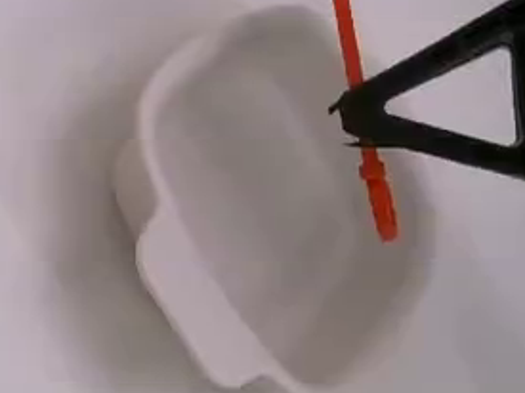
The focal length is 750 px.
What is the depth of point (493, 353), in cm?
47.0
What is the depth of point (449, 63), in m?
0.26
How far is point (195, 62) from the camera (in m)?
0.29
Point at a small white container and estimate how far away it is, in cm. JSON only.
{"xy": [266, 266], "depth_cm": 33.4}
